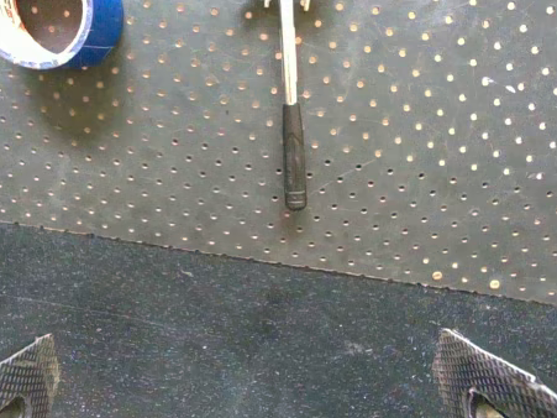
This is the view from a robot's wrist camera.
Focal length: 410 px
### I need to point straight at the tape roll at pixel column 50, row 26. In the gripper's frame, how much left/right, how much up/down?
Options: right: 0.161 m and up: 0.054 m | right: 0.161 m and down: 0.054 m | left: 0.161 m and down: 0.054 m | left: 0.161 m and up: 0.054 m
left: 0.161 m and up: 0.054 m

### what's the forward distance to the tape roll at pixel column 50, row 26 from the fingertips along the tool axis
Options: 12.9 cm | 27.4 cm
27.4 cm

